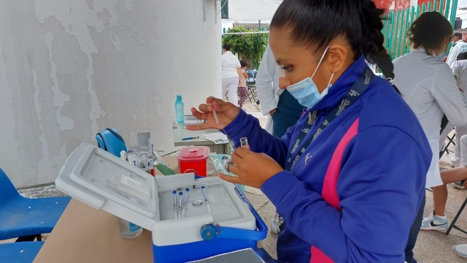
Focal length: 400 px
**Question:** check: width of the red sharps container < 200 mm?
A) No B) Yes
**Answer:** B) Yes

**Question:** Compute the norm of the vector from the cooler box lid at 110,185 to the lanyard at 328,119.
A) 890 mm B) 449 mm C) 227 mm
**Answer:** B) 449 mm

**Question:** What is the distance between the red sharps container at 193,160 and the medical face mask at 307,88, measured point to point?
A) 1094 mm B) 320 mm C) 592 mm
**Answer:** C) 592 mm

